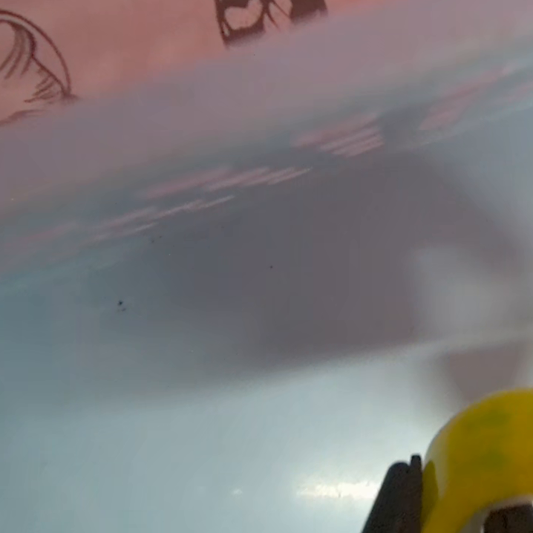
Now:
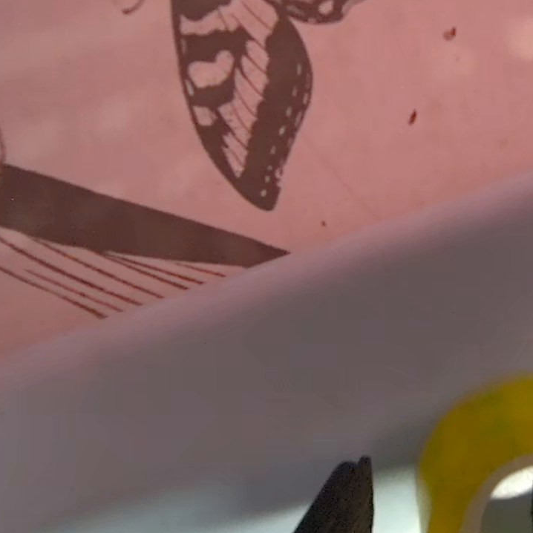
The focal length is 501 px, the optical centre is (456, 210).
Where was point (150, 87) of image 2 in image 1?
[193, 29]
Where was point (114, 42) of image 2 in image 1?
out of view
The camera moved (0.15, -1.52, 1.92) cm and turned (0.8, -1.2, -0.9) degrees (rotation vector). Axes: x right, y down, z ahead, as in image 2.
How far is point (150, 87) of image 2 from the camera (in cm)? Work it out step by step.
Match in image 1: (193, 29)
Lens distortion: small, but non-square pixels can throw off triangulation
Depth by eye: about 9.1 cm
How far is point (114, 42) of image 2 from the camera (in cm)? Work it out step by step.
Match in image 1: out of view, so can't triangulate
Depth by eye: about 9.0 cm
